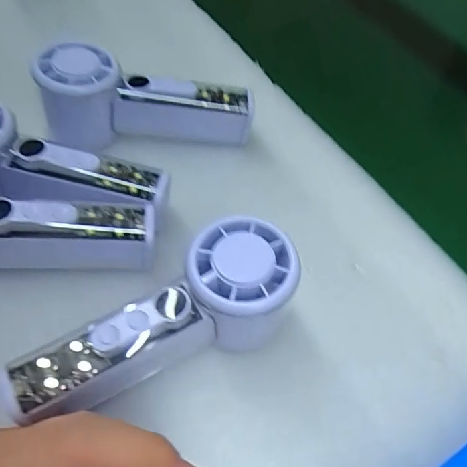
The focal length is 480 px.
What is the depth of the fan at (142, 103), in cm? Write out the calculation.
Edge pixels: (31, 72), (248, 134)
True size ≈ 16.5 cm
Size in pixels = sqrt((248 - 31)^2 + (134 - 72)^2) = 226 px
Distance from the camera = focal length * true size / size in pixels = 480 * 16.5 / 226 = 35.0 cm
